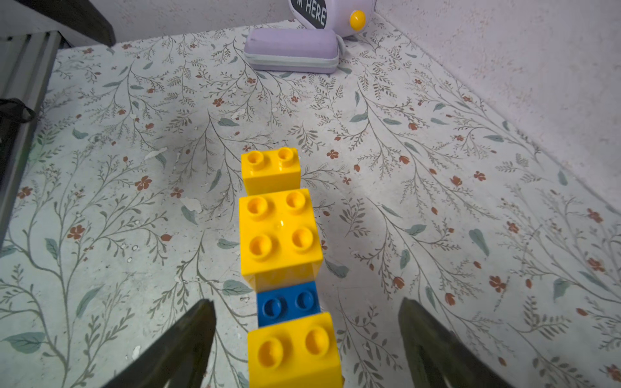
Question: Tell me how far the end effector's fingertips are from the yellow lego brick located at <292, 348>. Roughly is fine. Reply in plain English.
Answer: The gap between the jaw tips and the yellow lego brick located at <292, 348> is about 0.02 m.

